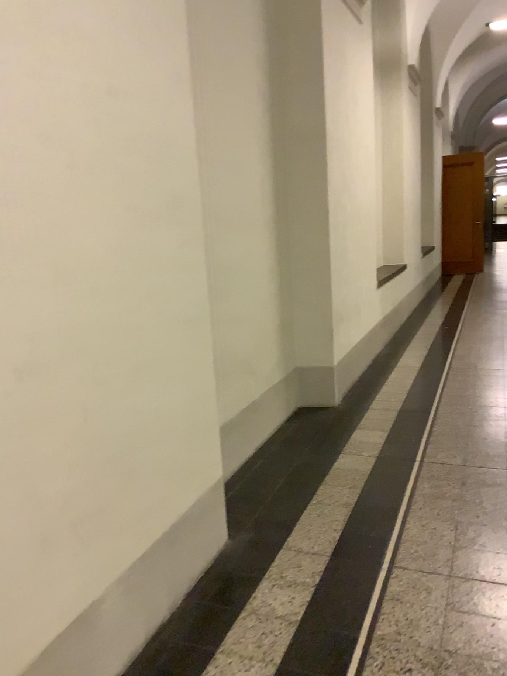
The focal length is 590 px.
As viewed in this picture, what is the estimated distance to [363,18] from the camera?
468 centimetres

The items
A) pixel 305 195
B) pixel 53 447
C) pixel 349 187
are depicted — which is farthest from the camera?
pixel 349 187

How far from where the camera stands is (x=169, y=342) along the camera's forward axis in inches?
79.6

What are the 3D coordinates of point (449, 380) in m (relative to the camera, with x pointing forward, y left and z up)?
(4.44, -1.48, -0.33)

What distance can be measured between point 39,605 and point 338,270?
124 inches

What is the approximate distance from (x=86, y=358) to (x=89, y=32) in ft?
2.89

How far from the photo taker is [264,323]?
3.57m

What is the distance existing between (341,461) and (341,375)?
1.25 m

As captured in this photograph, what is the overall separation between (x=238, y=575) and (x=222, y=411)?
0.95 metres

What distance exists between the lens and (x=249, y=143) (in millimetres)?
3323

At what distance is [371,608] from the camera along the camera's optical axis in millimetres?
1981

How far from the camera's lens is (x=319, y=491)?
112 inches

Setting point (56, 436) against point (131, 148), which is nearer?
point (56, 436)

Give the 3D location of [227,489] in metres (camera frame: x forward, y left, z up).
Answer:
(2.92, 0.13, -0.75)

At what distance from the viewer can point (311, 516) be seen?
261cm

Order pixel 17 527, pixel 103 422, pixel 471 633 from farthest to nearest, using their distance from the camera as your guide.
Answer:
pixel 471 633, pixel 103 422, pixel 17 527

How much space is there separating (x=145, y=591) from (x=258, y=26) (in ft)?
9.89

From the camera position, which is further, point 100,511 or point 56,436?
point 100,511

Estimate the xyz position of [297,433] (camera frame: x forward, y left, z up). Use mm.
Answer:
(3634, -270, -591)

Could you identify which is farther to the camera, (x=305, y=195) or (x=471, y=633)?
(x=305, y=195)

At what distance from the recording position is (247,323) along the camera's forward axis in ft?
10.9

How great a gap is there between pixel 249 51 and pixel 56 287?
93.3 inches

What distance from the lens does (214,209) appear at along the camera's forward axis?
2.91 meters
